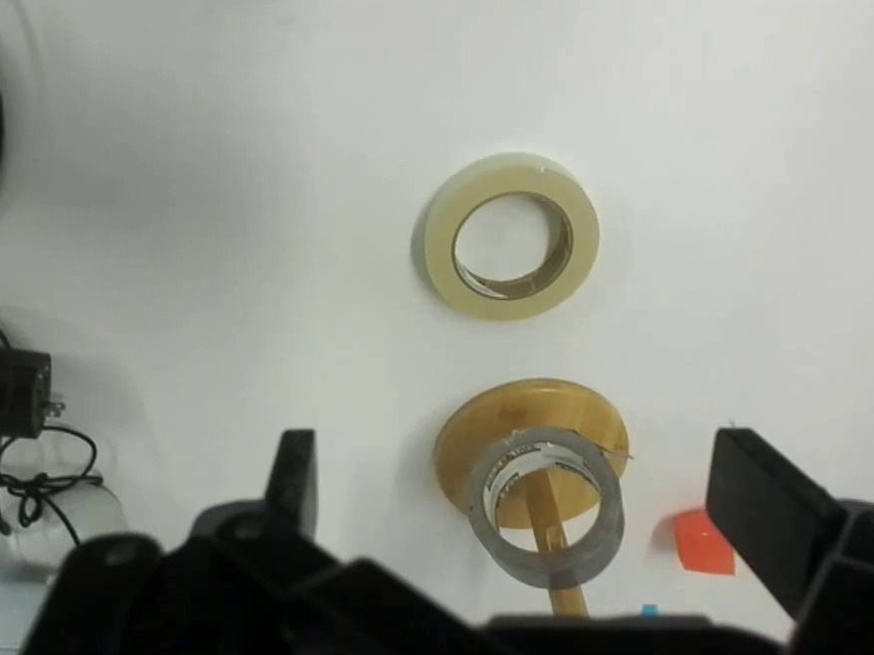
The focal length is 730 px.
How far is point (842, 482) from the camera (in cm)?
65.6
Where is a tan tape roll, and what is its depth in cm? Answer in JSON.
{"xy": [506, 175], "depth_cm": 47.0}
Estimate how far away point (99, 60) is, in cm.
44.7
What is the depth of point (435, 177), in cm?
49.0
